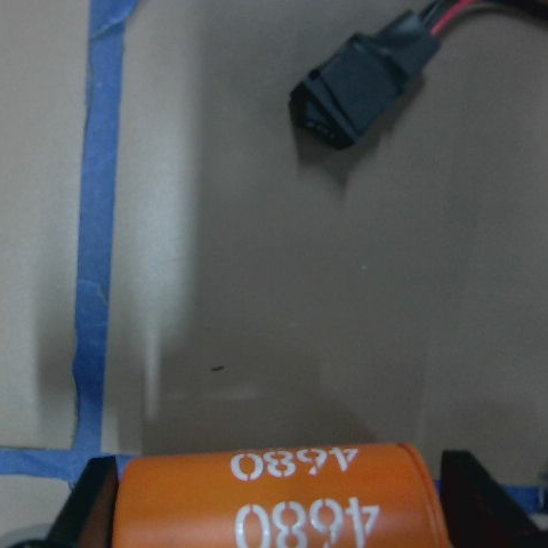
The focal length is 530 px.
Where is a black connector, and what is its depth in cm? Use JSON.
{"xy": [357, 86], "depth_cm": 13.4}
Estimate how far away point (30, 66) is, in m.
0.146
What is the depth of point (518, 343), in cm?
16.2
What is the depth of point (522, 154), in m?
0.152
